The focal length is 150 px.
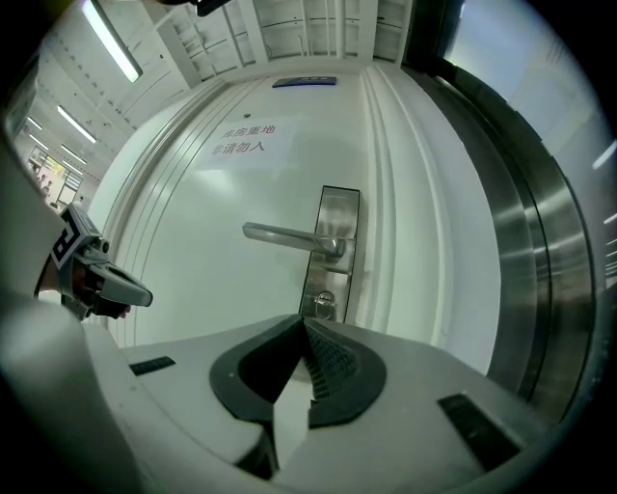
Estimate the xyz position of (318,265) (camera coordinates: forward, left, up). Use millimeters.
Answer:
(226, -18, -32)

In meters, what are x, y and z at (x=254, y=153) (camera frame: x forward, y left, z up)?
(0.323, 0.135, 0.234)

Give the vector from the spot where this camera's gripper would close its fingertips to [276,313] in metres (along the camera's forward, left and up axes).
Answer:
(0.114, 0.043, -0.056)

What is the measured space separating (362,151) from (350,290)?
0.302 m

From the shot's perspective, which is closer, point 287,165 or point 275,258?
point 275,258

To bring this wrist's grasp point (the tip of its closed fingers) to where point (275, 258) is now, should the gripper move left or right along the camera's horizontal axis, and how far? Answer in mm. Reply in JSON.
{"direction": "left", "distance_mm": 48}

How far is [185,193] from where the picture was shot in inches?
12.40

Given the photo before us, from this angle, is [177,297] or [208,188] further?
[208,188]

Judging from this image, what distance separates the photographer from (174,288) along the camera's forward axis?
247 millimetres

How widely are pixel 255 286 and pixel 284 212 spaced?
142 mm

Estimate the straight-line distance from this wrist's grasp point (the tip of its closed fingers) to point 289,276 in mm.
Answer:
130

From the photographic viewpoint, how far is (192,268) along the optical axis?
25.6cm

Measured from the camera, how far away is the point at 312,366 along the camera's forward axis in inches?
3.43

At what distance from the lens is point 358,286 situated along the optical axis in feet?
0.688

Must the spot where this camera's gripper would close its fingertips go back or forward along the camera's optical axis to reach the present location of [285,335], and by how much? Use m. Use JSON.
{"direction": "back", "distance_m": 0.022}

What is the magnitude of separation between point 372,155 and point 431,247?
21.4cm

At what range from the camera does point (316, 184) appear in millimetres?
278

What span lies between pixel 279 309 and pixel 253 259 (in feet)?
0.321

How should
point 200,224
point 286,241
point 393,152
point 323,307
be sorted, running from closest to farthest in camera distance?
point 286,241
point 323,307
point 393,152
point 200,224

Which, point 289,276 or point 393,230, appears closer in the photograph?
point 393,230

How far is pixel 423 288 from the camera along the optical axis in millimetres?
159

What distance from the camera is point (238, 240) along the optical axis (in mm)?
262

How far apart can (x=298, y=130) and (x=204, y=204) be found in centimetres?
30.7

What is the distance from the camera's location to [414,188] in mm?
201

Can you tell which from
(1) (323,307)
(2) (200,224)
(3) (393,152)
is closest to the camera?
(1) (323,307)

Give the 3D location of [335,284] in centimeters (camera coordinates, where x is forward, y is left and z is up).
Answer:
(21.4, -4.4, -5.8)

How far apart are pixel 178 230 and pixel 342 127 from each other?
0.494 metres
